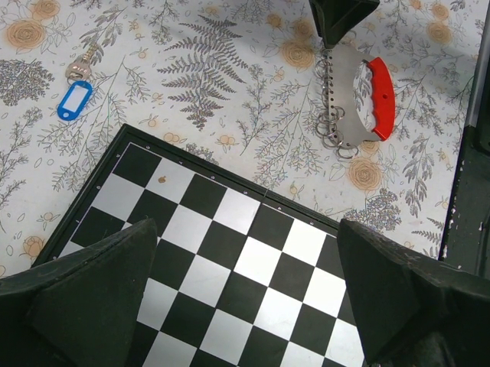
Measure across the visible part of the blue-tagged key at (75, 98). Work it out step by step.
Real size ≈ 4.8 cm
Endpoints: (62, 119), (86, 82)
Size in pixels = √((86 - 62)² + (119 - 82)²) = 44 px
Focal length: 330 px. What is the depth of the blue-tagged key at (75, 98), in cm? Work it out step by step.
Depth = focal length × real size / size in pixels = 330 × 4.8 / 44 = 36.0 cm
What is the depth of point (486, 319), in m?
0.056
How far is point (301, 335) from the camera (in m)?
0.296
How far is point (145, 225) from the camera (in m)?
0.138
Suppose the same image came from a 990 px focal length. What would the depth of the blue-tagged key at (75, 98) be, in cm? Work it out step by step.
Depth = focal length × real size / size in pixels = 990 × 4.8 / 44 = 108.0 cm
